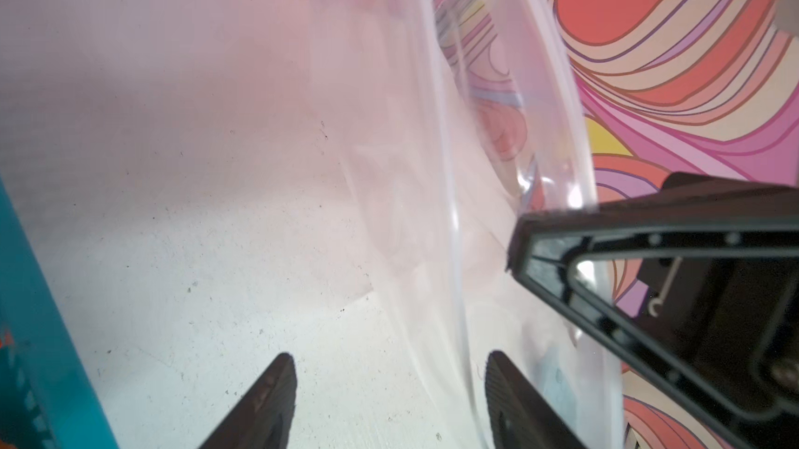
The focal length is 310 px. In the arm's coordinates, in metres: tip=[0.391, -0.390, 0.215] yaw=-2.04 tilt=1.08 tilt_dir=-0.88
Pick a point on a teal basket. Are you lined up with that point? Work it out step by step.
Teal basket: pixel (36, 400)
Spot straight below the gripper: (229, 372)
Offset right in the picture ≈ -0.088 m
Offset up in the picture ≈ -0.006 m
Picture right, in the arm's axes = (cos(yaw), sin(yaw)) = (cos(-2.04), sin(-2.04)) = (-0.452, -0.892)
Picture up, in the arm's axes = (-sin(yaw), cos(yaw)) = (0.892, -0.452)
Move = offset right · picture right + offset up · picture up = -0.088 · (-0.452, -0.892) + (-0.006) · (0.892, -0.452) = (0.034, 0.081) m
Goal = tip + move = (0.391, -0.390) + (0.034, 0.081) = (0.425, -0.309) m
Length of the move = √(0.034² + 0.081²) = 0.088 m
Lined up (within 0.02 m)? 0.088 ≥ 0.02, so no
